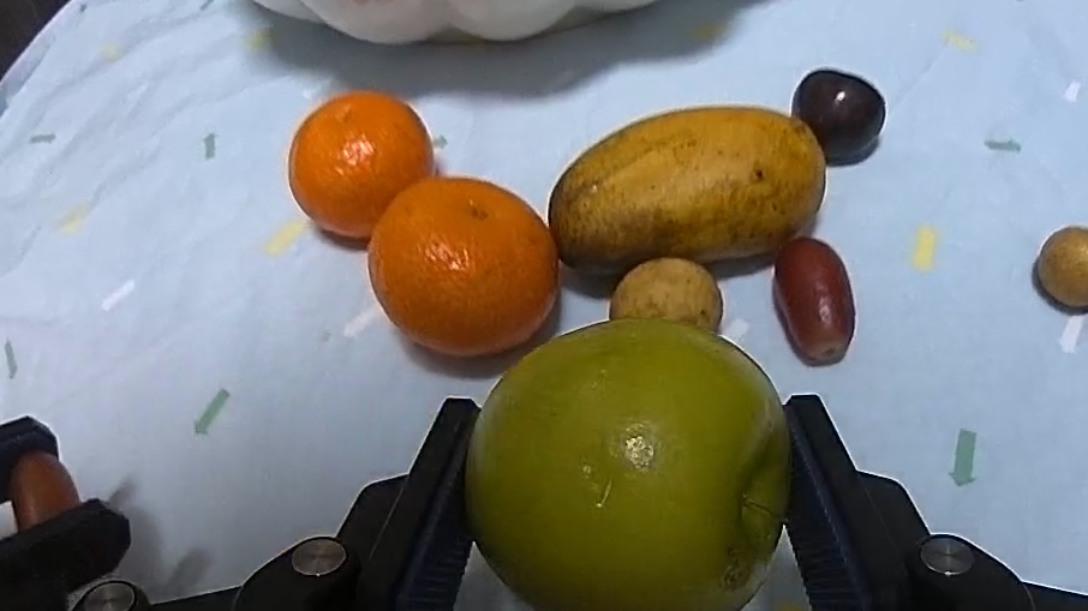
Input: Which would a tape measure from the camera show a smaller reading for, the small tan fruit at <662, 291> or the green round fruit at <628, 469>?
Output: the green round fruit
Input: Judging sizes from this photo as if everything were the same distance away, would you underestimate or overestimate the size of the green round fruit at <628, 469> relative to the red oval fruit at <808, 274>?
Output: overestimate
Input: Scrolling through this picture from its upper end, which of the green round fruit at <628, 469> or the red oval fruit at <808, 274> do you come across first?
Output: the red oval fruit
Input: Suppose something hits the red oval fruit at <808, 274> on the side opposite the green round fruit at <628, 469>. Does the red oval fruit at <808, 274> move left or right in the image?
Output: left
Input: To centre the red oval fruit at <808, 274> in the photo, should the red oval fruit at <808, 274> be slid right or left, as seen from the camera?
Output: left
